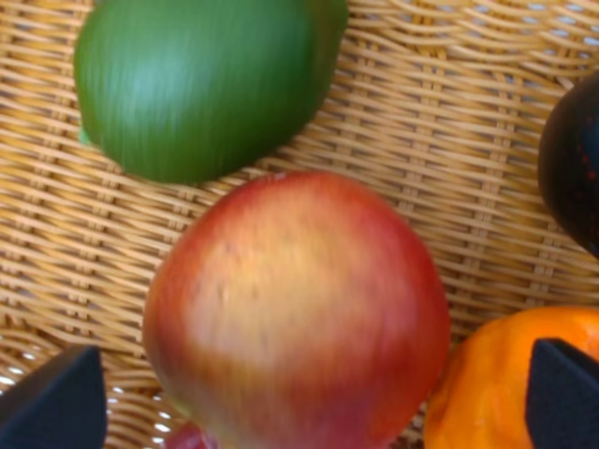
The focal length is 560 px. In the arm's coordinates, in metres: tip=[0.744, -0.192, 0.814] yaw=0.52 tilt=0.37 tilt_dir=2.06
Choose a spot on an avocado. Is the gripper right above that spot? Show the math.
Avocado: pixel (196, 79)
Spot straight below the gripper: (318, 367)
Error right in the picture ≈ -0.031 m
Error up in the picture ≈ 0.070 m
Picture right, in the arm's axes = (cos(yaw), sin(yaw)) = (cos(0.52), sin(0.52)) = (0.868, 0.497)
Picture up, in the arm's axes = (-sin(yaw), cos(yaw)) = (-0.497, 0.868)
Move = error right × picture right + error up × picture up = -0.031 × (0.868, 0.497) + 0.070 × (-0.497, 0.868) = (-0.062, 0.045) m
New position = tip + move = (0.744, -0.192) + (-0.062, 0.045) = (0.682, -0.147) m
Length of the move = √((-0.062)² + 0.045²) = 0.077 m
Lined up (within 0.02 m)? 0.077 ≥ 0.02, so no
